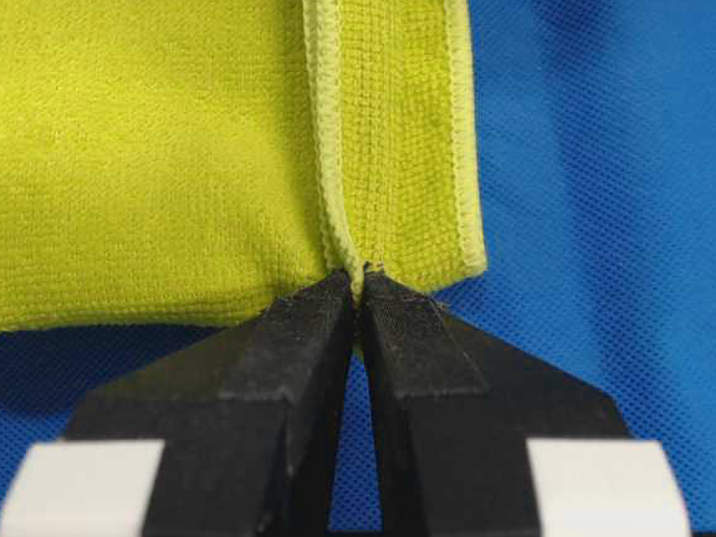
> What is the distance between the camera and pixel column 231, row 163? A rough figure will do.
0.14 metres.
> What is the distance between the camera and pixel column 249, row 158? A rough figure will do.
0.14 metres.
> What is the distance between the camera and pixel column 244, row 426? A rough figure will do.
0.07 metres.
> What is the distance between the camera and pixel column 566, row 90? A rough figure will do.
0.16 metres.
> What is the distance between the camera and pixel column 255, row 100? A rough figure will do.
0.15 metres.
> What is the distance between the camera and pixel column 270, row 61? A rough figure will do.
0.15 metres.
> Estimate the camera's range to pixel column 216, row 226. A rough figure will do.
0.14 metres.
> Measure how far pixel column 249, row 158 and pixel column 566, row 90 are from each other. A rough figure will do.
0.07 metres.
